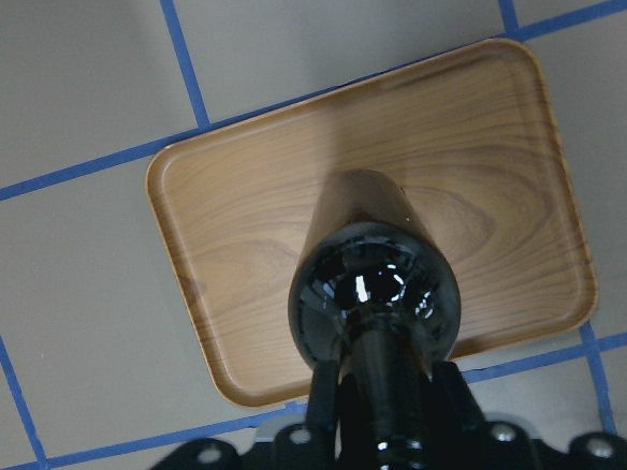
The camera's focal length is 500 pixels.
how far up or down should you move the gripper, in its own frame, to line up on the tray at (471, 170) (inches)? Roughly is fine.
up: 3 in

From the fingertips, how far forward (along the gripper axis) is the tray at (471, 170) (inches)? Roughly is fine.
about 9 in

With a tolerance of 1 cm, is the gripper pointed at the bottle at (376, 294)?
no

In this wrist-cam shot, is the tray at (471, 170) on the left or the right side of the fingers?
right

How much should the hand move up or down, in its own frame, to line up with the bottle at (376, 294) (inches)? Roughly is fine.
up: 1 in

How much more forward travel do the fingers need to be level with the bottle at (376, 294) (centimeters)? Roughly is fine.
about 3 cm

